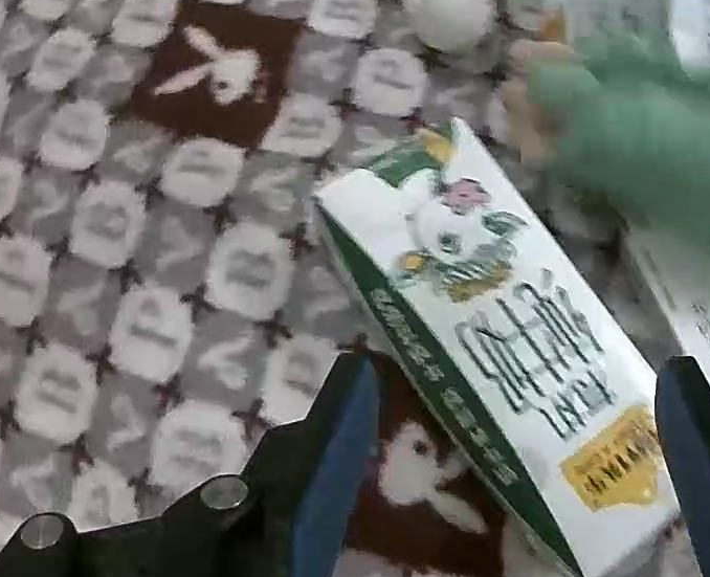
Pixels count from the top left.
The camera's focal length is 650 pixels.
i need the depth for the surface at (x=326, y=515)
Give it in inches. Close to 3.6 in.
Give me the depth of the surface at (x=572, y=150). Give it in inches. 6.4 in.
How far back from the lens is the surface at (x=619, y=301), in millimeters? It's 184 mm away.
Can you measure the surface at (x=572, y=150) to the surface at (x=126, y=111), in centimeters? Close to 14.7 cm.
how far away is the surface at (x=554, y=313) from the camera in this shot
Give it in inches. 6.0 in or so.
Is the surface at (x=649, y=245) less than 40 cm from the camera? Yes
